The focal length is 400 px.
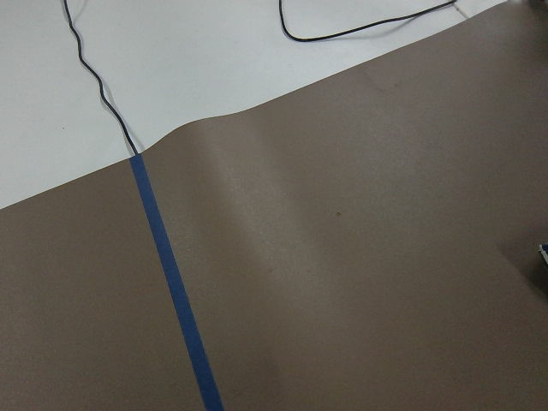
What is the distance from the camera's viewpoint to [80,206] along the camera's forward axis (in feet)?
0.992

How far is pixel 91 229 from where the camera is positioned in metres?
0.293

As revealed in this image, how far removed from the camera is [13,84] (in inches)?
20.53

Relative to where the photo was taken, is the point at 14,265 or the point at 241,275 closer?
the point at 241,275

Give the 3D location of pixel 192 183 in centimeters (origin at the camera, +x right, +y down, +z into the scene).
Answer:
(-6.2, -1.8, 30.0)

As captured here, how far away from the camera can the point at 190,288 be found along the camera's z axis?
0.866 ft

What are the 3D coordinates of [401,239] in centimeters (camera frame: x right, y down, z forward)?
(8.4, 2.1, 26.4)

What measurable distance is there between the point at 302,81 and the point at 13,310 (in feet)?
1.202

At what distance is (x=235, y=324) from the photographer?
250 millimetres

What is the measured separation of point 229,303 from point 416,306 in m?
0.117

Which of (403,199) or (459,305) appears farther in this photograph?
(403,199)

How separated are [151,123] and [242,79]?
0.400 ft

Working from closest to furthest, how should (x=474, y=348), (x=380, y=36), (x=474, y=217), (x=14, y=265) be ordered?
1. (x=474, y=348)
2. (x=474, y=217)
3. (x=14, y=265)
4. (x=380, y=36)

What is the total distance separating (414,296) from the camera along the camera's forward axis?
0.810 ft

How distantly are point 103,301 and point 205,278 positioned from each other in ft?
0.232

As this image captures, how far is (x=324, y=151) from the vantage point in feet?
0.988

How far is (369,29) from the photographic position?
0.500 meters

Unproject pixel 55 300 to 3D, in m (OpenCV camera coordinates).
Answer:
(-0.150, 0.063, 0.272)

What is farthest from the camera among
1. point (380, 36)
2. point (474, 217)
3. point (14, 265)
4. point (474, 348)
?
point (380, 36)

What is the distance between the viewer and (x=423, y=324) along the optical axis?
239 mm

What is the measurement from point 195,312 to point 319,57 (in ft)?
1.171

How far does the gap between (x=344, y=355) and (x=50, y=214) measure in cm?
23.6

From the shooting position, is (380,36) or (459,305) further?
(380,36)
